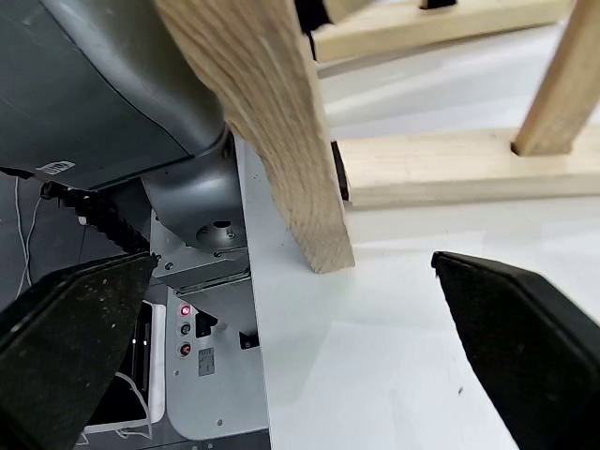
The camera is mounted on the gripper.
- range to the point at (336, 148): 16.5 centimeters
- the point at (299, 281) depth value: 17.5 centimeters
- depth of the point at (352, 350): 15.2 centimeters
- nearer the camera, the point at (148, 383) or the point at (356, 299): the point at (356, 299)
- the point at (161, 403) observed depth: 76.1 centimeters
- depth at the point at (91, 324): 6.8 centimeters
